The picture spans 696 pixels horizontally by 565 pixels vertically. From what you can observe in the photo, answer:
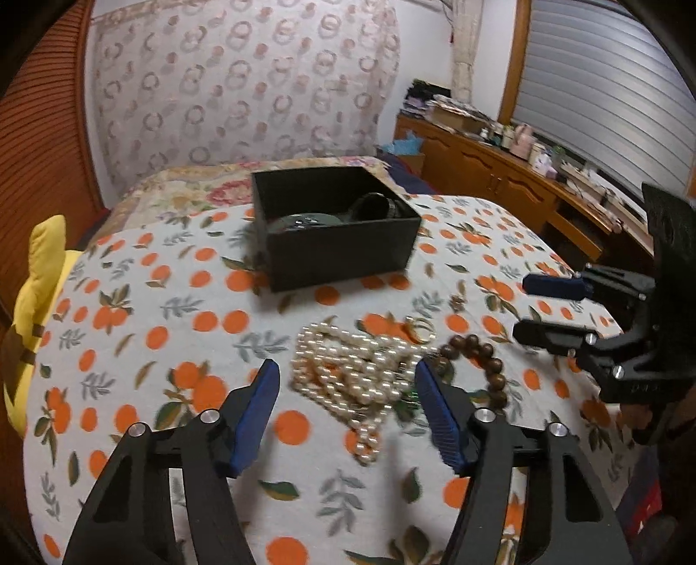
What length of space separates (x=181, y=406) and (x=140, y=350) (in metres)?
0.06

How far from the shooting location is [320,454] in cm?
12.8

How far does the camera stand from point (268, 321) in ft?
0.62

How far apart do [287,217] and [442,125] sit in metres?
1.84

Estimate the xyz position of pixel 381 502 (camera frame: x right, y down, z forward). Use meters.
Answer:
(0.018, 0.110, 0.111)

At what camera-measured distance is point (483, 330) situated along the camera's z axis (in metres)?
0.21

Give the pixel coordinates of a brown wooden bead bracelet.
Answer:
(485, 367)

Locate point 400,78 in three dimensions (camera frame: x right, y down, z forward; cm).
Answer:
(43.7, -181.4, 165.3)

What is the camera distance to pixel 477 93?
1.49 meters

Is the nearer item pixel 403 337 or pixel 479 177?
pixel 403 337

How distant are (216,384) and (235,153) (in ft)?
6.71

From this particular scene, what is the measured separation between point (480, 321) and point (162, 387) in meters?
0.25

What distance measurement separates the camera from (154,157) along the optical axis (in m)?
1.38

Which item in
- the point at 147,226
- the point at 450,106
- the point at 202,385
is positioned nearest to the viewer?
the point at 202,385

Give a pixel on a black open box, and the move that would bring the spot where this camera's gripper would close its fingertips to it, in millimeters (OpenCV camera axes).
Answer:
(339, 226), offset (-5, -84, 54)

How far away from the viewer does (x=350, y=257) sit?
212 millimetres

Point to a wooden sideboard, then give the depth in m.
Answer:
(500, 174), 1.239 m

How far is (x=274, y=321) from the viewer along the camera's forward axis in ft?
0.62

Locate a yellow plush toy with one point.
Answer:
(39, 304)

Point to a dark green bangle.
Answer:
(305, 222)

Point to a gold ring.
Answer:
[420,328]

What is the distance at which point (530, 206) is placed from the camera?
1119 millimetres

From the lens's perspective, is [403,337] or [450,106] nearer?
[403,337]
